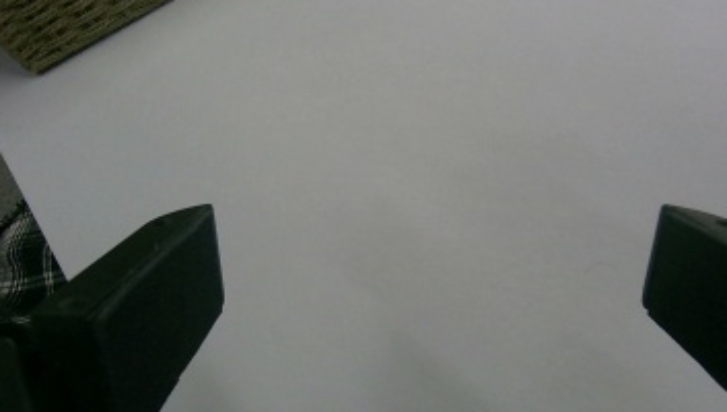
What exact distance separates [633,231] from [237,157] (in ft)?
0.73

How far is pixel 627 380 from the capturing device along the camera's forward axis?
0.566 feet

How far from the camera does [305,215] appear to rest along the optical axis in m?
0.25

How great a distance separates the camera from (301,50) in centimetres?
32.6

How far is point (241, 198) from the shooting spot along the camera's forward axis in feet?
0.86

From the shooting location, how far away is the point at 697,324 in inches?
3.12

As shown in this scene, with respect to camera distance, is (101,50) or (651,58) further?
(101,50)

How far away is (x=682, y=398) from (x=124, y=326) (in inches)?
7.65

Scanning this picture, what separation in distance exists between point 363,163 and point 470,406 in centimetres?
13.9

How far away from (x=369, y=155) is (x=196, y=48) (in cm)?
18.5

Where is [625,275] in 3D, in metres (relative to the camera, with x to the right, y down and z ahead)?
(0.118, 0.031, 0.194)

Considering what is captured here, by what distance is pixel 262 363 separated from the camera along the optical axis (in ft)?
0.68

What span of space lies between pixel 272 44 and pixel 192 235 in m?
0.28

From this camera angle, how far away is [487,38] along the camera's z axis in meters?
0.30

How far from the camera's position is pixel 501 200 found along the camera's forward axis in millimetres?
227

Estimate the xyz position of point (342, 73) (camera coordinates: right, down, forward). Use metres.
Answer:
(-0.014, -0.090, 0.304)

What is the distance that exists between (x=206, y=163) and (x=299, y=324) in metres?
0.13

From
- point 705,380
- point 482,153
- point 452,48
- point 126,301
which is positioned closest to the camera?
point 126,301

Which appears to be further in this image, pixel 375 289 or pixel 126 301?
pixel 375 289

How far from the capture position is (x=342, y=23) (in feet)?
1.10

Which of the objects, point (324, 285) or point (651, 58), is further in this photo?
point (651, 58)

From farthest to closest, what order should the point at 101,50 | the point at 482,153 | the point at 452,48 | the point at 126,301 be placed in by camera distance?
the point at 101,50 → the point at 452,48 → the point at 482,153 → the point at 126,301

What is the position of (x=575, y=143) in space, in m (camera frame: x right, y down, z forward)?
(0.116, -0.034, 0.237)
